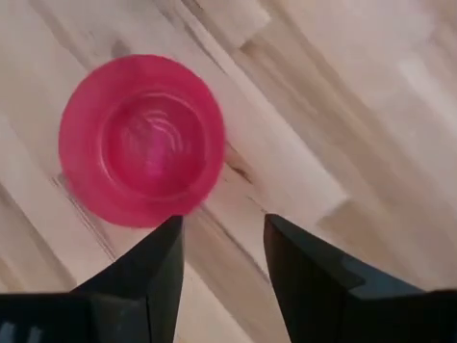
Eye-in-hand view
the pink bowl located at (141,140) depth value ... 25.8 cm
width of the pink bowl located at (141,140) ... 13.9 cm
